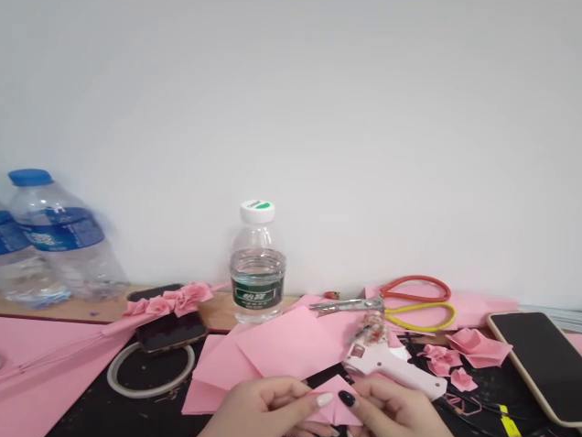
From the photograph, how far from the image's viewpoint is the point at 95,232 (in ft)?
1.242

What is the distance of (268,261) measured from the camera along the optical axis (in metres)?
0.319

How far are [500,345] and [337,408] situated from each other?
0.236m

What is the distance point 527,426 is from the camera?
0.228 m

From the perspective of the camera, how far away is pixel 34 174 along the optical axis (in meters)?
0.337

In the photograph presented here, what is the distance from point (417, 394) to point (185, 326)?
297 mm

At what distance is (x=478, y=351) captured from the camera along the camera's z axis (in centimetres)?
30.2

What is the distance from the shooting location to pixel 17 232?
1.147 feet

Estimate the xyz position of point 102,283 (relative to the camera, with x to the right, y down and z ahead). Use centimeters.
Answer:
(-28.8, 13.7, 45.7)

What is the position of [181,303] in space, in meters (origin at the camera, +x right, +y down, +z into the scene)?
(-0.139, 0.146, 0.363)

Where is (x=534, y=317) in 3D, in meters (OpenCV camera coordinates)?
(0.328, 0.176, 0.332)

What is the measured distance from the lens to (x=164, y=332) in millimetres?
378

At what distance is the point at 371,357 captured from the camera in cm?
29.0

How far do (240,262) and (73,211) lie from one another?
0.207 m

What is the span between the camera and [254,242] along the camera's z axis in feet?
0.986
